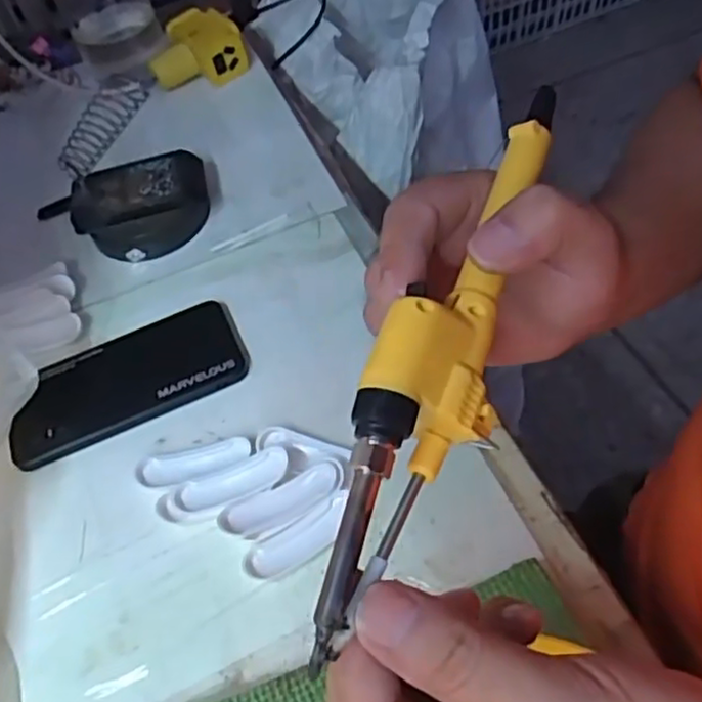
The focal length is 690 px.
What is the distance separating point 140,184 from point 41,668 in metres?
0.362

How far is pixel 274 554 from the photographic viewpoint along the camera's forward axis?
38.8cm

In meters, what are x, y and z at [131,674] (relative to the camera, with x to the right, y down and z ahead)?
(-0.116, 0.171, 0.365)

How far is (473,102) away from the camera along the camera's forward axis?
2.876 feet

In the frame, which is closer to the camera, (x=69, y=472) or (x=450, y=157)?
(x=69, y=472)

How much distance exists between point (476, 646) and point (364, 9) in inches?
33.56

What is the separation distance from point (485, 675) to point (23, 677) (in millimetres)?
295

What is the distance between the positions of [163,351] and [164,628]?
0.187m

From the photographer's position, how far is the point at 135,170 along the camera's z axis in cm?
57.9

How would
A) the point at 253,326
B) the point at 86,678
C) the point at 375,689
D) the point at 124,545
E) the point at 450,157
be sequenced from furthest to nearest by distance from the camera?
the point at 450,157
the point at 253,326
the point at 124,545
the point at 86,678
the point at 375,689

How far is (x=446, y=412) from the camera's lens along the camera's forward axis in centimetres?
21.3

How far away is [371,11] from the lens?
0.870 meters

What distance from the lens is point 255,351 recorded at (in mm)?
480

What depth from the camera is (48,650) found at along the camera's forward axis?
0.376 metres

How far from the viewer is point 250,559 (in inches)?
15.10

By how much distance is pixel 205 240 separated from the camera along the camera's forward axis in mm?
558

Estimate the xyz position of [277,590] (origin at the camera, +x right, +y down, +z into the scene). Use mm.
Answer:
(-40, 131, 379)

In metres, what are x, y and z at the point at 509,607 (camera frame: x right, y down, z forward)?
(0.052, 0.085, 0.229)

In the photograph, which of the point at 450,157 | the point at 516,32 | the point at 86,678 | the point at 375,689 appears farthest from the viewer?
the point at 516,32

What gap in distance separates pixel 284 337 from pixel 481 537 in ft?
0.641

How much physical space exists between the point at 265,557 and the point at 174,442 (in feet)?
0.347

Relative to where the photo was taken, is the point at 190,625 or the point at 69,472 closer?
the point at 190,625

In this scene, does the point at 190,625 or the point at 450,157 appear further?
the point at 450,157
